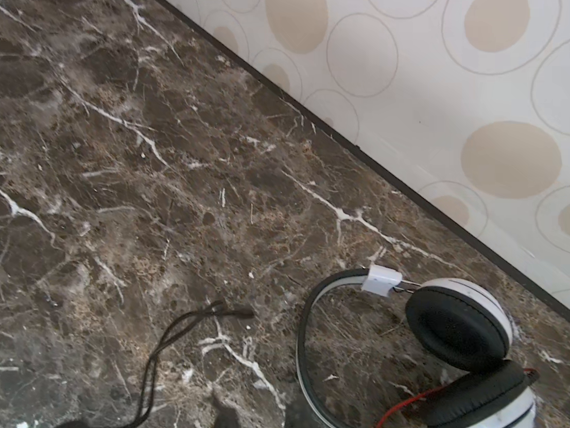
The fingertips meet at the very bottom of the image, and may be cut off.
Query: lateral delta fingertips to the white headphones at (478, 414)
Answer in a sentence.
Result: Lining my fingers up with the white headphones takes a sideways move of 7.4 in to the right.
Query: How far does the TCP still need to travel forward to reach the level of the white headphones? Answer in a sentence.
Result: For the fingertips to be even with the white headphones, the arm must advance 5.2 in.
